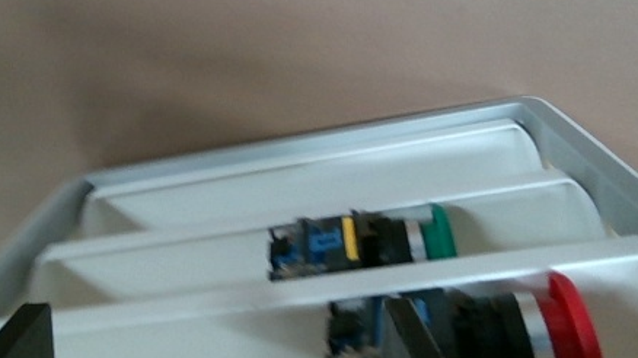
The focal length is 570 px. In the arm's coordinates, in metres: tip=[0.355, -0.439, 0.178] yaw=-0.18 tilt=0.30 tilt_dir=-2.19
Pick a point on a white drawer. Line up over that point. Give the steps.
White drawer: pixel (222, 328)
Where the gripper would land: (275, 99)
Error right in the picture ≈ -0.003 m
Error up in the picture ≈ -0.022 m
Picture right, in the arm's axes = (cos(yaw), sin(yaw)) = (cos(-0.18), sin(-0.18)) = (0.984, -0.179)
Picture up, in the arm's axes = (-sin(yaw), cos(yaw)) = (0.179, 0.984)
Move = error right * picture right + error up * picture up = -0.003 * (0.984, -0.179) + (-0.022) * (0.179, 0.984) = (-0.007, -0.021) m
Target = tip + move = (0.355, -0.439) + (-0.007, -0.021) = (0.348, -0.460) m
Length of the move = sqrt((-0.007)^2 + (-0.021)^2) = 0.022 m
Already lined up (within 0.02 m)? 0.022 >= 0.02, so no
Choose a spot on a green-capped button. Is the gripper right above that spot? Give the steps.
Green-capped button: pixel (367, 243)
Where the gripper would land: (275, 99)
Error right in the picture ≈ 0.048 m
Error up in the picture ≈ -0.018 m
Picture right, in the arm's axes = (cos(yaw), sin(yaw)) = (cos(-0.18), sin(-0.18)) = (0.984, -0.179)
Picture up, in the arm's axes = (-sin(yaw), cos(yaw)) = (0.179, 0.984)
Move = error right * picture right + error up * picture up = 0.048 * (0.984, -0.179) + (-0.018) * (0.179, 0.984) = (0.044, -0.026) m
Target = tip + move = (0.355, -0.439) + (0.044, -0.026) = (0.399, -0.465) m
Length of the move = sqrt(0.044^2 + (-0.026)^2) = 0.051 m
Lined up (within 0.02 m)? 0.051 >= 0.02, so no
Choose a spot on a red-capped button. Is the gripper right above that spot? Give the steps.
Red-capped button: pixel (512, 333)
Where the gripper would land: (275, 99)
Error right in the picture ≈ 0.084 m
Error up in the picture ≈ -0.004 m
Picture right, in the arm's axes = (cos(yaw), sin(yaw)) = (cos(-0.18), sin(-0.18)) = (0.984, -0.179)
Picture up, in the arm's axes = (-sin(yaw), cos(yaw)) = (0.179, 0.984)
Move = error right * picture right + error up * picture up = 0.084 * (0.984, -0.179) + (-0.004) * (0.179, 0.984) = (0.082, -0.019) m
Target = tip + move = (0.355, -0.439) + (0.082, -0.019) = (0.437, -0.458) m
Length of the move = sqrt(0.082^2 + (-0.019)^2) = 0.084 m
Lined up (within 0.02 m)? 0.084 >= 0.02, so no
